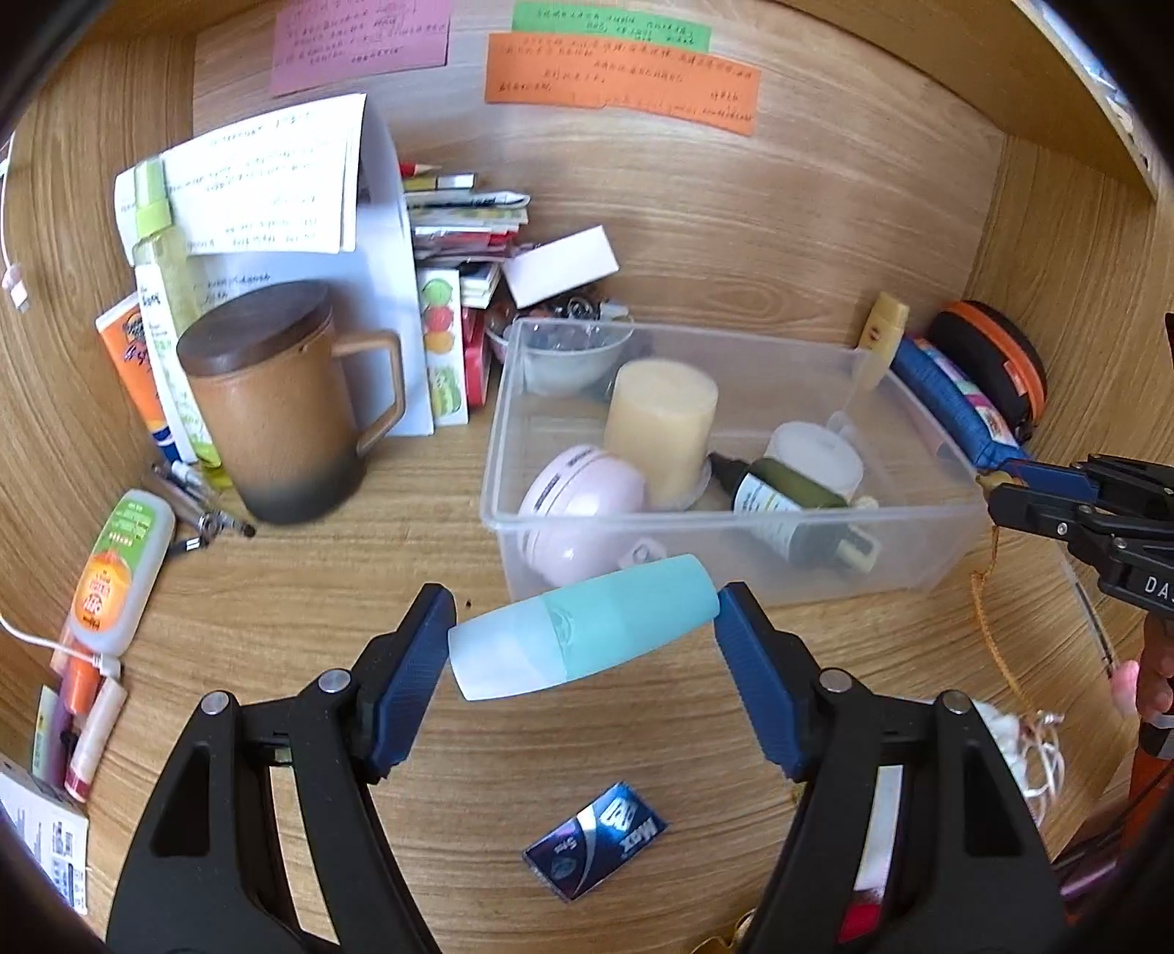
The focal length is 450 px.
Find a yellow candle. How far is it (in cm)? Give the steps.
Position in the image: (662, 402)
Opposite edges: (607, 423), (707, 443)
Size in the image = √((707 - 607)² + (443 - 423)²) = 102 px
Real size ≈ 5.1 cm
Depth = focal length × real size / size in the image = 450 × 5.1 / 102 = 22.5 cm
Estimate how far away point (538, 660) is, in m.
0.101
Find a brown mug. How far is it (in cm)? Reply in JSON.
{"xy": [263, 369], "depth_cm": 15.7}
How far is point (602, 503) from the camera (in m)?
0.175
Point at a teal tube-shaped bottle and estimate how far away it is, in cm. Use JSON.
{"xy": [556, 637], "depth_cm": 10.4}
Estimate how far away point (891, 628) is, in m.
0.200
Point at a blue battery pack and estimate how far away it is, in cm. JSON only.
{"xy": [593, 842], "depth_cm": 12.1}
